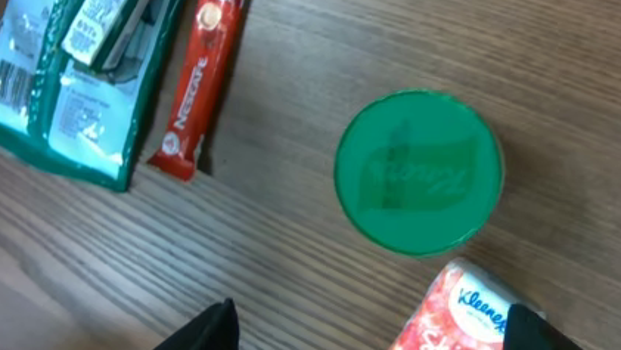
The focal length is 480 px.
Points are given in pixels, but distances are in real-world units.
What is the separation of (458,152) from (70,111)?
0.916 ft

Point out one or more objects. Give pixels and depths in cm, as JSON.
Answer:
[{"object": "tissue pack", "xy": [446, 337], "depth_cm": 23.9}, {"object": "tub", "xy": [419, 172], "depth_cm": 18.3}]

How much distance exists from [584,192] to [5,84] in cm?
38.7

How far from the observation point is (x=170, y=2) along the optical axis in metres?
0.315

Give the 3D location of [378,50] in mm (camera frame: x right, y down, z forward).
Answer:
(39, -71, 271)

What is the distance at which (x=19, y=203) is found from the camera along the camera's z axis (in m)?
0.392

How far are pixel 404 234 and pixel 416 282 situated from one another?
0.095m

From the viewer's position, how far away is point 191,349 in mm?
76

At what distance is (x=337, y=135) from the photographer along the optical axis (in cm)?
28.4

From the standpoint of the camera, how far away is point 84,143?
34.7 cm

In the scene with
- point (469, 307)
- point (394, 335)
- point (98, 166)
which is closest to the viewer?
point (469, 307)

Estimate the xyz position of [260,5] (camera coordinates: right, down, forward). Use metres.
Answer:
(-0.031, -0.106, 0.299)

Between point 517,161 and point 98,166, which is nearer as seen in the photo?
point 517,161

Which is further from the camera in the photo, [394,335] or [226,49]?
[226,49]

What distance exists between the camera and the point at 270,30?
0.975ft

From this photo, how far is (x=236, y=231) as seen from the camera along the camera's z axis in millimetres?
315

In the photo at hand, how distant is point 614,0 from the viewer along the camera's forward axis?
0.719 feet

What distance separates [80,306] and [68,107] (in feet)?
0.473
